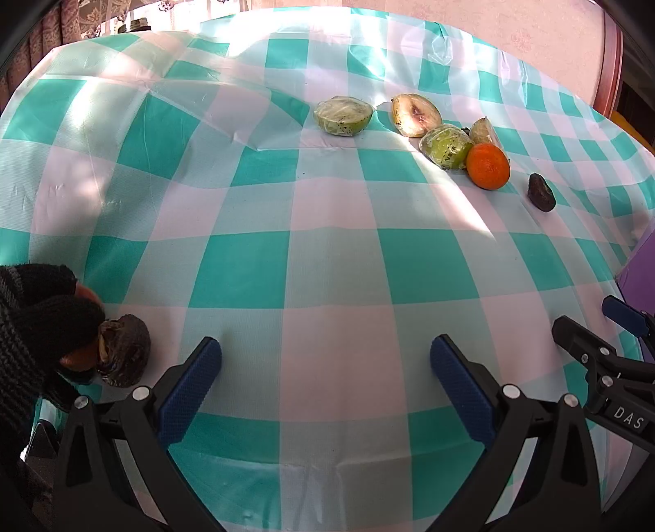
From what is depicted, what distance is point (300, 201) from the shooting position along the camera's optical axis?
0.585ft

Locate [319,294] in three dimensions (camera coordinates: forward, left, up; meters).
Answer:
(0.133, 0.003, -0.013)

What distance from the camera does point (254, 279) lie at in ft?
0.454

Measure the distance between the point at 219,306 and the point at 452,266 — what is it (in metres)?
0.139

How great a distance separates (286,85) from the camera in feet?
0.849

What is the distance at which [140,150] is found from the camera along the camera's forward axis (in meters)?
0.132

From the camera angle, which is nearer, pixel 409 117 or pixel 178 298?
pixel 178 298

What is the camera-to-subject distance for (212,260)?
0.482 ft

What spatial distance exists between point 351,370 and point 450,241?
108mm

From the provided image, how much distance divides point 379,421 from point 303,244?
4.22 inches

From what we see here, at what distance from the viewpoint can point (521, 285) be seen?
0.438 ft

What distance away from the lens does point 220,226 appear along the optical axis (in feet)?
0.542

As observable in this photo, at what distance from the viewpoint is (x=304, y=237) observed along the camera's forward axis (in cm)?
15.7

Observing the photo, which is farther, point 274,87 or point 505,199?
point 274,87

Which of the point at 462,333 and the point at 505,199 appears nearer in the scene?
the point at 462,333

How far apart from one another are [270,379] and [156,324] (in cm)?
7.7

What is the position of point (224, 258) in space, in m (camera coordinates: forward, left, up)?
(0.148, 0.063, 0.006)

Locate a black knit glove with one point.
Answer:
[53, 323]
